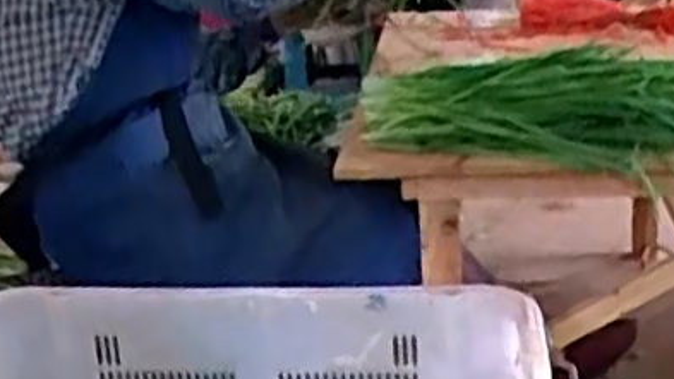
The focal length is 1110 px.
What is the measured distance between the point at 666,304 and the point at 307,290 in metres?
0.982

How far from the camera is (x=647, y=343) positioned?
6.650ft

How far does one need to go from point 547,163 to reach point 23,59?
641mm

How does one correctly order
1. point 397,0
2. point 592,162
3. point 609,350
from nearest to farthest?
point 592,162, point 609,350, point 397,0

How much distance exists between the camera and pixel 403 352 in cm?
136.9

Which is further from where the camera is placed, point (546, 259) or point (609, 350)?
point (546, 259)

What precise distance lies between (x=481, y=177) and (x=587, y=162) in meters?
0.132

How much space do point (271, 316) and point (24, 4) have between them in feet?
1.547

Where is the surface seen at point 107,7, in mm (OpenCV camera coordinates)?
(-296, -234, 1461)

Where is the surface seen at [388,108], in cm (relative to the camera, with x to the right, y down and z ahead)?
(6.4, -9.9, 136.8)

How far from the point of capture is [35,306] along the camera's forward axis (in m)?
1.357

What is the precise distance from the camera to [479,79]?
1382 mm

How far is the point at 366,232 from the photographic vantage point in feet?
4.552

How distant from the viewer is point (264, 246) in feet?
4.491

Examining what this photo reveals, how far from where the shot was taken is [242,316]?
1.359m

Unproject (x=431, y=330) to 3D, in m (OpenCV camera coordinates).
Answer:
(0.116, 0.173, 1.357)

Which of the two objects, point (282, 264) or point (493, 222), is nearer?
point (282, 264)

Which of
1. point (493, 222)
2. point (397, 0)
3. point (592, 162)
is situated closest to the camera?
point (592, 162)

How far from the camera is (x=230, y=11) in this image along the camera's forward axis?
160.7 cm

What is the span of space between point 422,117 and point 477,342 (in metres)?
0.286

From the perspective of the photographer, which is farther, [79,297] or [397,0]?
[397,0]

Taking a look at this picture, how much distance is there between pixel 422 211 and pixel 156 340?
0.363 meters

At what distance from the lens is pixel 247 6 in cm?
163.0
